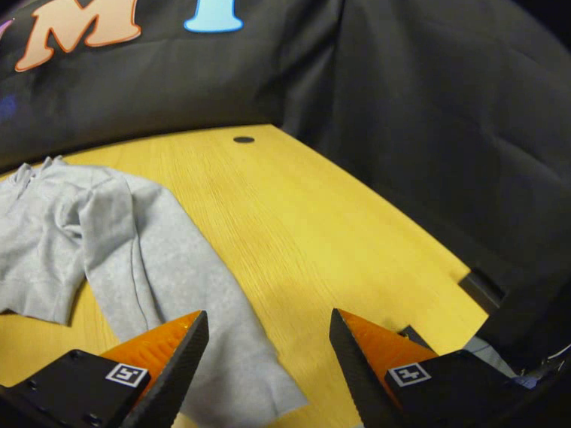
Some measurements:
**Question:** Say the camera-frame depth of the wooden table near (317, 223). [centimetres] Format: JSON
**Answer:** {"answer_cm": 33.0}

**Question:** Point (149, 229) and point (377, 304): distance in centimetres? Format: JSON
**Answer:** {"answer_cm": 27.3}

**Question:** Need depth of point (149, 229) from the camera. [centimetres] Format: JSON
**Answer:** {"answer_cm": 25.6}

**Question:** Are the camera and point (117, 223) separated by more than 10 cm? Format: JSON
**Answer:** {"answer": true}

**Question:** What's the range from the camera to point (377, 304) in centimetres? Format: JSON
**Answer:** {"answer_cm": 22.0}

